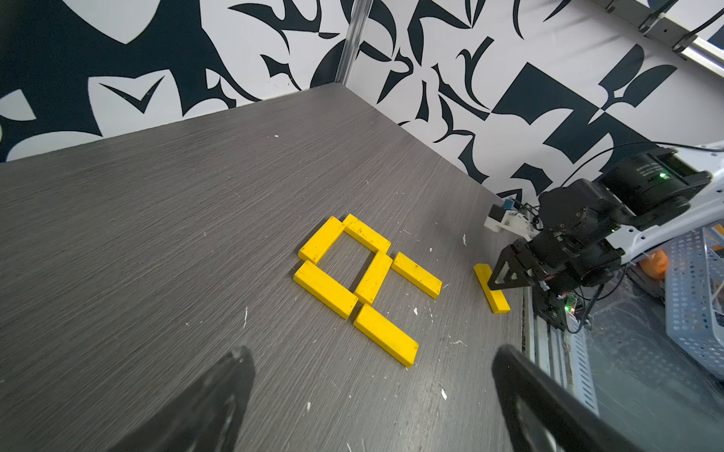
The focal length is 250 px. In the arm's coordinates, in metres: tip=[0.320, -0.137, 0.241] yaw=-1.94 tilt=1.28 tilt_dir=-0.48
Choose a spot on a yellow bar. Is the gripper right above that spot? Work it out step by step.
Yellow bar: pixel (368, 287)
Where the gripper would land: (287, 440)
Offset right in the image ~ 0.079 m
Offset up in the image ~ 0.165 m
Image right, in the arm's axes = (cos(yaw), sin(yaw)) = (cos(-1.94), sin(-1.94)) = (-0.361, -0.933)
Image up, in the arm's axes = (-sin(yaw), cos(yaw)) = (0.933, -0.361)
Move = offset right * image right + offset up * image up = 0.079 * (-0.361, -0.933) + 0.165 * (0.933, -0.361) = (0.125, -0.133) m
Goal = tip + move = (0.320, -0.137) + (0.125, -0.133) = (0.445, -0.270) m
Length of the move = sqrt(0.125**2 + (-0.133)**2) = 0.183 m
Lined up (within 0.02 m)? 0.183 >= 0.02, so no
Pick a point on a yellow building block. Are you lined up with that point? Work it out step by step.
Yellow building block: pixel (378, 328)
Where the gripper would land: (287, 440)
Offset right in the image ~ 0.094 m
Offset up in the image ~ 0.110 m
Image right, in the arm's axes = (cos(yaw), sin(yaw)) = (cos(-1.94), sin(-1.94)) = (-0.361, -0.933)
Image up, in the arm's axes = (-sin(yaw), cos(yaw)) = (0.933, -0.361)
Move = offset right * image right + offset up * image up = 0.094 * (-0.361, -0.933) + 0.110 * (0.933, -0.361) = (0.069, -0.127) m
Goal = tip + move = (0.320, -0.137) + (0.069, -0.127) = (0.389, -0.264) m
Length of the move = sqrt(0.069**2 + (-0.127)**2) = 0.145 m
Lined up (within 0.02 m)? 0.145 >= 0.02, so no
